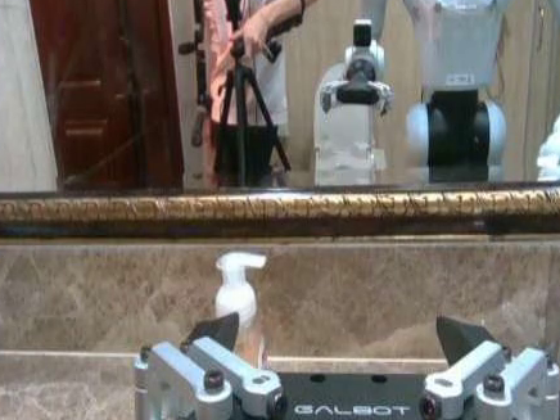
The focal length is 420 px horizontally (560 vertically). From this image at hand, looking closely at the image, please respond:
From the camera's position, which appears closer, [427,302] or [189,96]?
[427,302]

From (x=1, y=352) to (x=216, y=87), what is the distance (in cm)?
101.1

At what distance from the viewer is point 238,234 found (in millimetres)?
569

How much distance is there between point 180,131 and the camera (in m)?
1.715

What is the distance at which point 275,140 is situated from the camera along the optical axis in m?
1.534

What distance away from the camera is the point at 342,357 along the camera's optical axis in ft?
1.869

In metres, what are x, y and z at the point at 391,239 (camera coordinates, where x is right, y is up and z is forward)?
(0.145, -0.030, 0.542)

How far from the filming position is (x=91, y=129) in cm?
171.5

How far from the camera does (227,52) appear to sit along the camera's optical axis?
1.454 meters

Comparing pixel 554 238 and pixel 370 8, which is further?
pixel 370 8

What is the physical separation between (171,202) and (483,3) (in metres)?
0.801

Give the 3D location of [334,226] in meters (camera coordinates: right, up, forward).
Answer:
(0.071, -0.017, 0.551)

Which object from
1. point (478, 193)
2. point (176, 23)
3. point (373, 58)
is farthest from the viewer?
point (176, 23)

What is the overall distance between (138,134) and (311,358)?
4.456ft

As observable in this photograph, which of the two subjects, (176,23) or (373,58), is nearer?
(373,58)

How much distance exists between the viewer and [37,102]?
41.39 inches

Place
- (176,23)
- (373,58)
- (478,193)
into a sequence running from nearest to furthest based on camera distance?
(478,193)
(373,58)
(176,23)

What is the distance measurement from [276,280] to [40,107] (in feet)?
2.668

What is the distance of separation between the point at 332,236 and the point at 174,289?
0.212 meters

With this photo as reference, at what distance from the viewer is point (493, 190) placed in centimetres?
50.6

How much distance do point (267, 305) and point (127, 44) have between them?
4.474ft

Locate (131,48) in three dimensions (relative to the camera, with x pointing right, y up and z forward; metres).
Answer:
(-0.577, 0.471, 1.654)

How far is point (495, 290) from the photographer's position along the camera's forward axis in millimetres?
523
